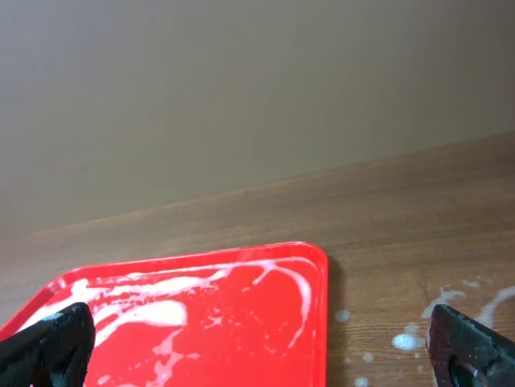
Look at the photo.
The red tray at (210, 317) sideways from the fingers: how far?
Answer:
left 5.4cm
Estimate how much forward motion is left before the fingertips draw even with the red tray at (210, 317).
Answer:
20.8cm
